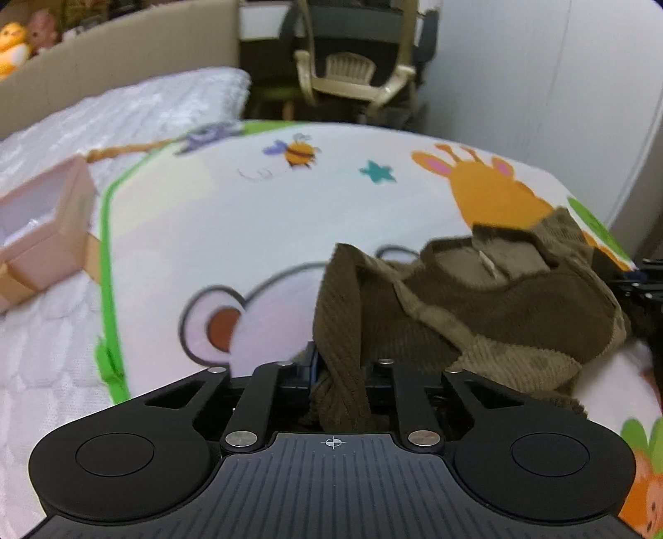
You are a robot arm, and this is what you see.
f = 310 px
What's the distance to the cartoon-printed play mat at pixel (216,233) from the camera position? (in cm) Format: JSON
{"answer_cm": 26.4}
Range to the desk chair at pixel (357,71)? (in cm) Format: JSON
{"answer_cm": 99.4}
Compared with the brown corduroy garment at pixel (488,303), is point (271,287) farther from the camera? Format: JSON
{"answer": true}
